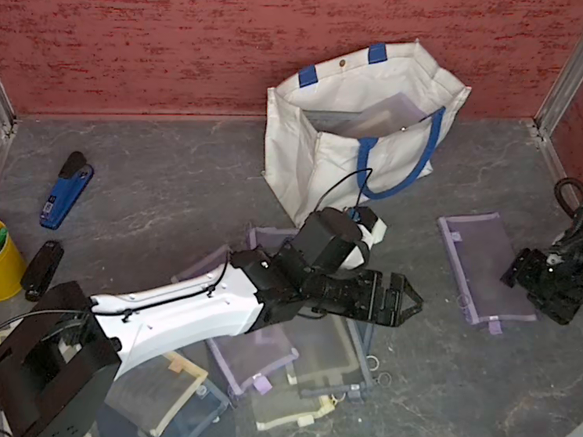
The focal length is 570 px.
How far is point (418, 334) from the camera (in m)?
0.93
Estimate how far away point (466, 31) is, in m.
1.09
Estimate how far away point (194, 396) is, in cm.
82.9
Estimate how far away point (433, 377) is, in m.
0.89
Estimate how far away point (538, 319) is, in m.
0.94
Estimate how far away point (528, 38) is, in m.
1.10
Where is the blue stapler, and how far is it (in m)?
(77, 172), 1.114 m
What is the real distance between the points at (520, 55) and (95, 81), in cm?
87.1
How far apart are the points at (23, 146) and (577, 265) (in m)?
1.03
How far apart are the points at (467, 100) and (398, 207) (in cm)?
23.6
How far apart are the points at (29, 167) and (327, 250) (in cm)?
74.7
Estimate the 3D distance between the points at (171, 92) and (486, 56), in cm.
64.9
